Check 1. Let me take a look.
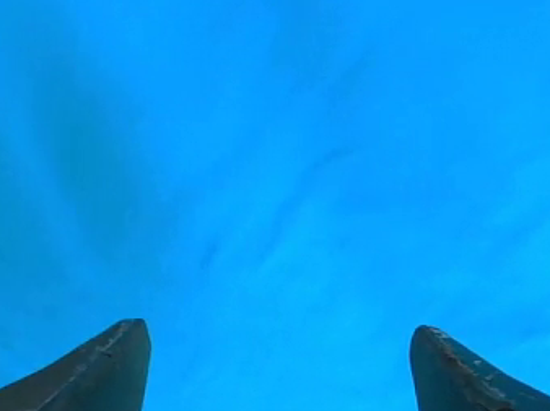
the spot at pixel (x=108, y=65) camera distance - 0.247 meters
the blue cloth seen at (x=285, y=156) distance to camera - 0.273 meters
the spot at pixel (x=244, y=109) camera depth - 0.266 meters
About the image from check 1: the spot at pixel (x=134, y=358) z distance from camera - 0.136 meters
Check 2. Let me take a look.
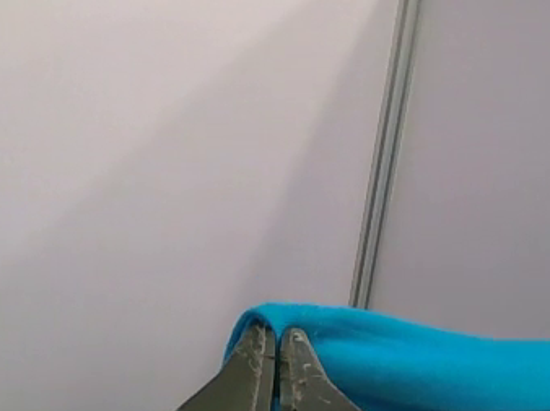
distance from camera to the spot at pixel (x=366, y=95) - 1.043 meters
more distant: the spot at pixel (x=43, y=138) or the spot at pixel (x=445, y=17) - The spot at pixel (x=445, y=17)
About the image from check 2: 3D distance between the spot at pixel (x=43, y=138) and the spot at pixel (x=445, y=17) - 0.647 meters
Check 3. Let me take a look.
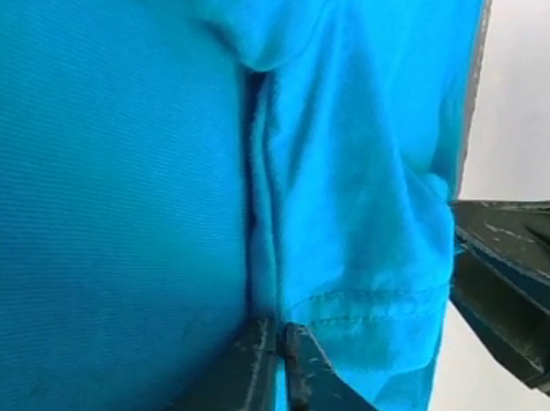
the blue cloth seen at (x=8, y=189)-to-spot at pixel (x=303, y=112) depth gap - 0.051 meters
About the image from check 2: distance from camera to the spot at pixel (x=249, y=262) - 0.960 meters
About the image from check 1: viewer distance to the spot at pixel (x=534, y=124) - 0.314 meters
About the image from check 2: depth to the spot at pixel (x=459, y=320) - 1.019 meters
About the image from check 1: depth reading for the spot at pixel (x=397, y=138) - 0.290 meters
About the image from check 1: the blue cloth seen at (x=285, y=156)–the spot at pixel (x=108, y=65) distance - 0.080 meters
